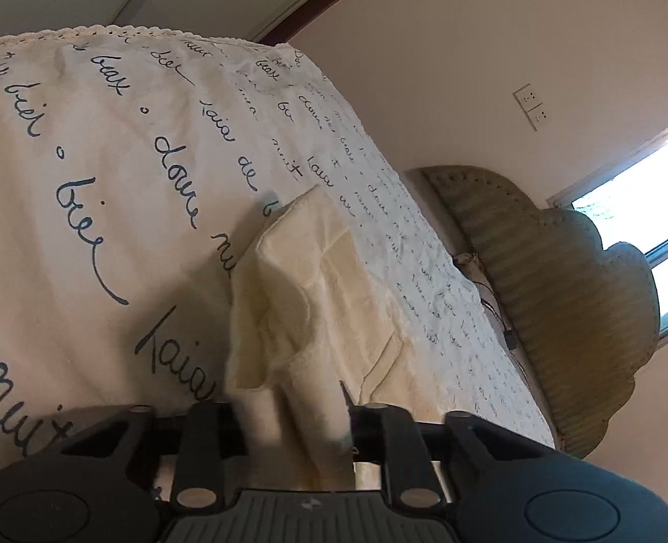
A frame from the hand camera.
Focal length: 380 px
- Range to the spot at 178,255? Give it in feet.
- 0.5 feet
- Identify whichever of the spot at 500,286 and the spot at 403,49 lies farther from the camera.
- the spot at 500,286
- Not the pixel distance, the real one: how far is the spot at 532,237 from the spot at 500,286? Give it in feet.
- 0.8 feet
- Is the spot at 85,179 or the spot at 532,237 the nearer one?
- the spot at 85,179
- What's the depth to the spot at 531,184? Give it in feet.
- 4.5 feet
